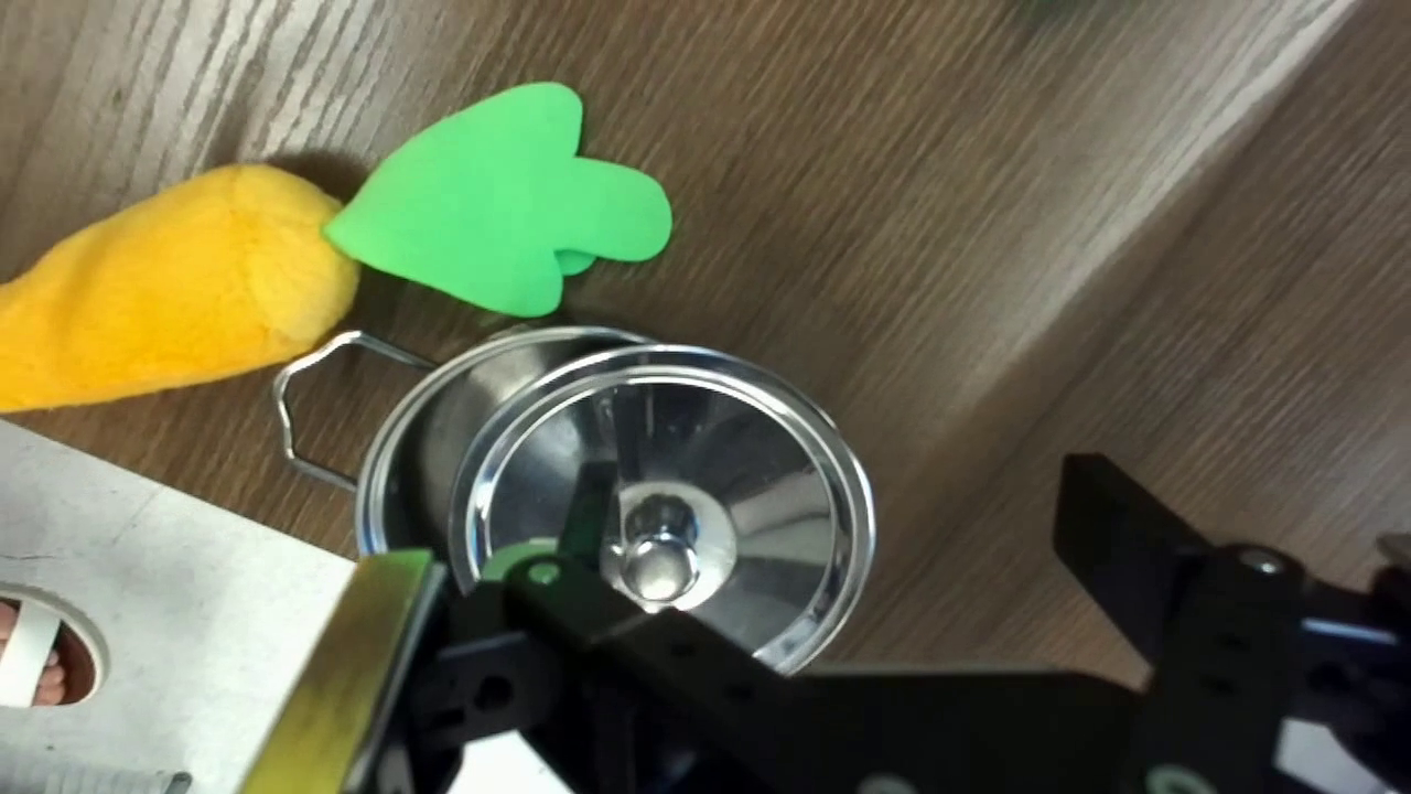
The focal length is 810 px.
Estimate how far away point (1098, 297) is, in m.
0.21
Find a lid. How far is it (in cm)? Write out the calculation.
Position in the image: (760, 463)
Opposite edges: (485, 430), (872, 549)
Size in the image = sqrt((872 - 485)**2 + (549 - 430)**2) = 405 px
True size ~ 9.2 cm
Depth = focal length * true size / size in the image = 810 * 9.2 / 405 = 18.4 cm
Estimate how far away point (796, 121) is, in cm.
18.7
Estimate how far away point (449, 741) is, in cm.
10.4
